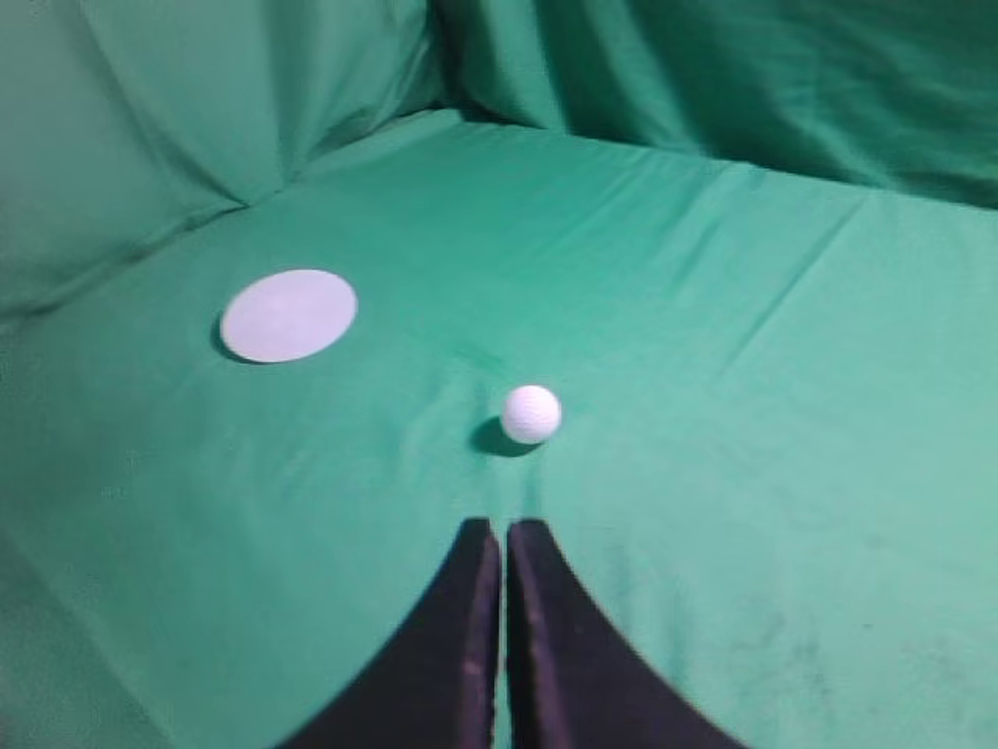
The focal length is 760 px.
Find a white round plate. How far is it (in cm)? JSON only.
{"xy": [292, 312], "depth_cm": 69.5}
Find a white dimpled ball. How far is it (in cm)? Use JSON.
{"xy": [532, 414], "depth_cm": 50.3}
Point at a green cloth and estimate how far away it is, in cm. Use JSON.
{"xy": [764, 482], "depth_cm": 47.0}
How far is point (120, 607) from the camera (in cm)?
47.9
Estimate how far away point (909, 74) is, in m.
0.66
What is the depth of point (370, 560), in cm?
47.5
